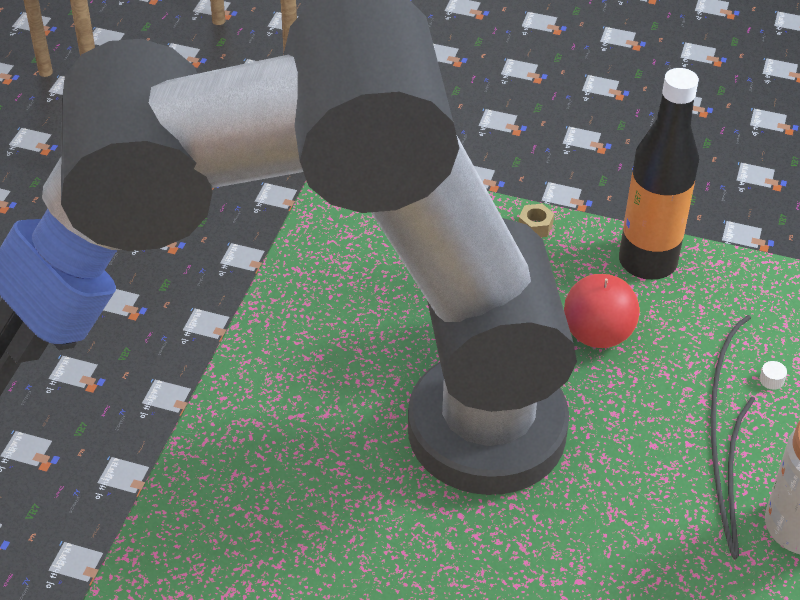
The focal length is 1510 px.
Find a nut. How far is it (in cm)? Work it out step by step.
Position in the image: (537, 215)
Endpoints: (523, 208), (551, 227)
Size in the image = sqrt((551 - 523)**2 + (227 - 208)**2) = 34 px
Real size ~ 3.6 cm
Distance from the camera = focal length * real size / size in the image = 1510 * 3.6 / 34 = 159.9 cm
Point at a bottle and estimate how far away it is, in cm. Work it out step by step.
Position in the image: (662, 184)
Endpoints: (633, 167), (694, 179)
Size in the image = sqrt((694 - 633)**2 + (179 - 167)**2) = 62 px
Real size ~ 5.8 cm
Distance from the camera = focal length * real size / size in the image = 1510 * 5.8 / 62 = 141.3 cm
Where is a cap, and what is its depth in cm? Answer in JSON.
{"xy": [773, 375], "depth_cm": 140.9}
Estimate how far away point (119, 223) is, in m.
1.12
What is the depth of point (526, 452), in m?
1.32
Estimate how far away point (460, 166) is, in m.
1.11
